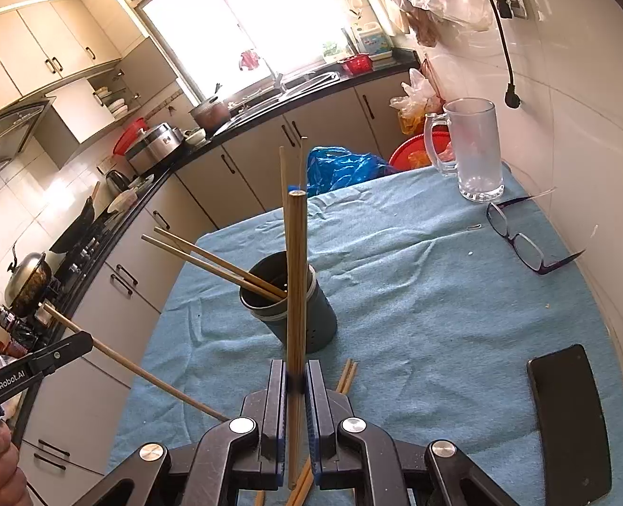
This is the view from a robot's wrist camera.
Query: Point <106, 77> nearer to the lens than point <110, 315>? (Y/N)
Result: N
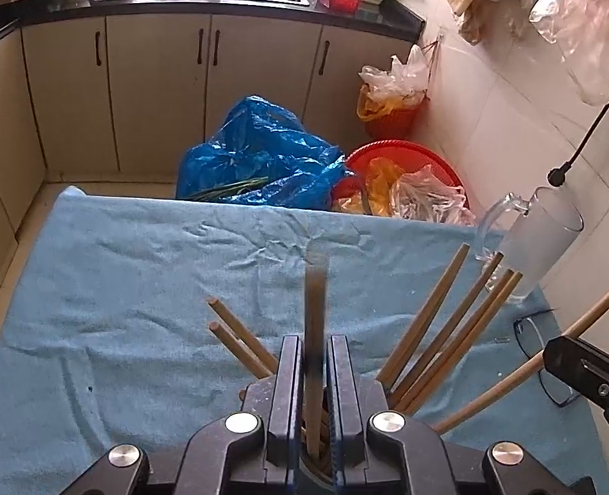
Query: Point <74, 289> nearer to the lens than point <64, 438>? (Y/N)
Result: N
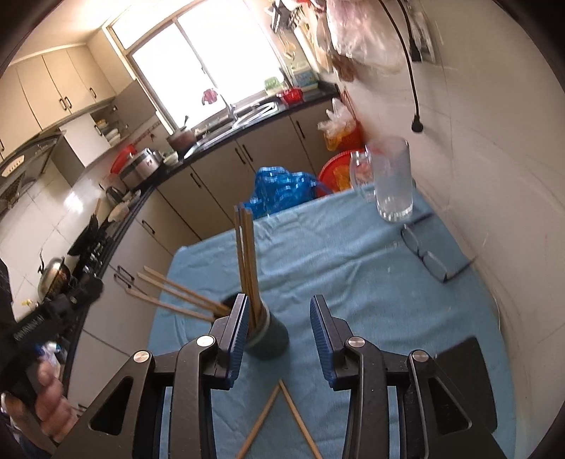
Query: Point <174, 94> nearer to the lens than point <274, 312>? (Y/N)
Result: N
